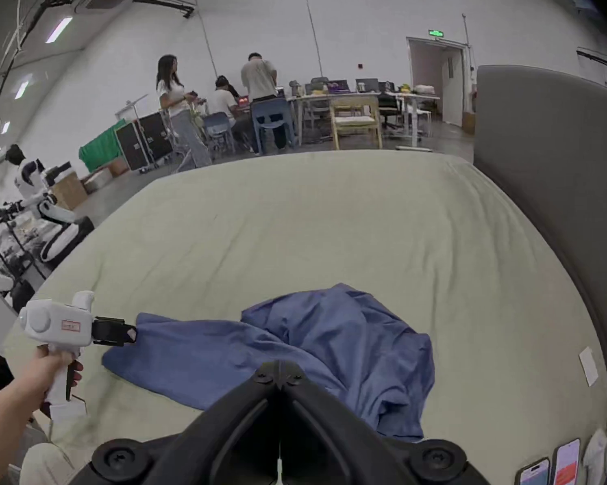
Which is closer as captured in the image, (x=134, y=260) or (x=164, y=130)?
(x=134, y=260)

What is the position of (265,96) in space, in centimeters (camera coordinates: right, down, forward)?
(-44.8, -194.4, 265.6)

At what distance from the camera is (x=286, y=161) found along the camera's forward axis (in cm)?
111.8

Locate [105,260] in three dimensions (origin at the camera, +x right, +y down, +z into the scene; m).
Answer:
(-0.724, 0.045, 0.641)

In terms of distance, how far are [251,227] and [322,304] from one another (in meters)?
0.36

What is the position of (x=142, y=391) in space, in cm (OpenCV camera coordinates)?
(-27.4, 25.3, 27.3)

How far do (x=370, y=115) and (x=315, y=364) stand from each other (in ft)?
9.36

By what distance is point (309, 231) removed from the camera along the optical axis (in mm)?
586

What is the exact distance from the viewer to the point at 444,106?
4.95m

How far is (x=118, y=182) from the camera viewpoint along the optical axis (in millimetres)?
4770

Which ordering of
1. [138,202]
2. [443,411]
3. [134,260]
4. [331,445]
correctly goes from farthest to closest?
[138,202] → [134,260] → [443,411] → [331,445]

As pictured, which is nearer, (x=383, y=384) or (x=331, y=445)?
(x=331, y=445)

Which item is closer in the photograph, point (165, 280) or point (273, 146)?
point (165, 280)

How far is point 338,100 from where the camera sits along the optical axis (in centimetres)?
223.0

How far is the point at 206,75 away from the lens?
183.60 inches

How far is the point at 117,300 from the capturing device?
1.509ft

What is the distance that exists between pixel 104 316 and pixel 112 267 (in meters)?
0.24

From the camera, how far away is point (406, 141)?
3.16m

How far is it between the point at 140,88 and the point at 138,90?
10.8 centimetres

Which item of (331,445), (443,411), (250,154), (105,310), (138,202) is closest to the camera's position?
(331,445)

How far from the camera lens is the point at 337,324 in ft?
1.05

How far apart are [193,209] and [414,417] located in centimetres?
89.9

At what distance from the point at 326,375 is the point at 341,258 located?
26.5 cm
